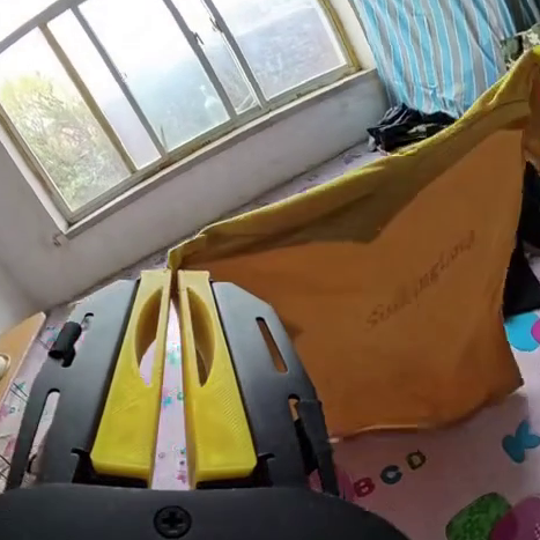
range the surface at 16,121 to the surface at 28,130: 10.8cm
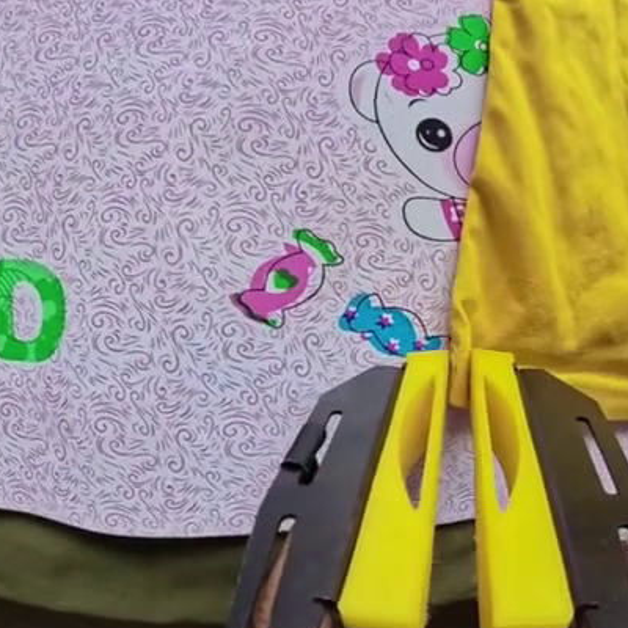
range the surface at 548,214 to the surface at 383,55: 9.3cm
